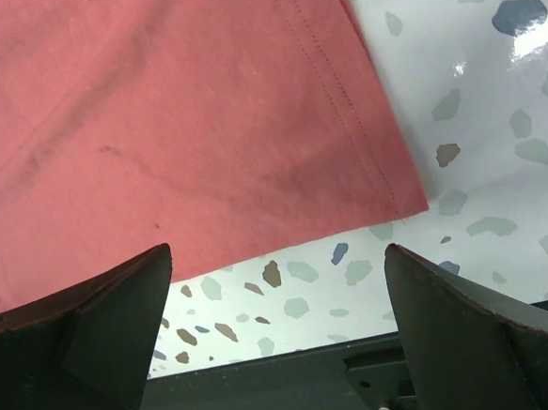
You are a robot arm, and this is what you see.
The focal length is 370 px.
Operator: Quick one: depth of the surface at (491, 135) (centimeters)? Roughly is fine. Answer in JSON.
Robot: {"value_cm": 14}
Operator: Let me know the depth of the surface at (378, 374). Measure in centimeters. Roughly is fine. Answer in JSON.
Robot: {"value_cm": 22}
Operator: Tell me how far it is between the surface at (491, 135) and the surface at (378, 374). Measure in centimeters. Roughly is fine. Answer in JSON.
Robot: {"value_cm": 16}
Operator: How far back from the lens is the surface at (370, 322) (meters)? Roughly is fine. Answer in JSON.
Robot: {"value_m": 0.21}
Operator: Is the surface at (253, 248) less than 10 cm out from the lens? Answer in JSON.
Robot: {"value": false}
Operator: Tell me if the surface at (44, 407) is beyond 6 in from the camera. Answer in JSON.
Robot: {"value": false}
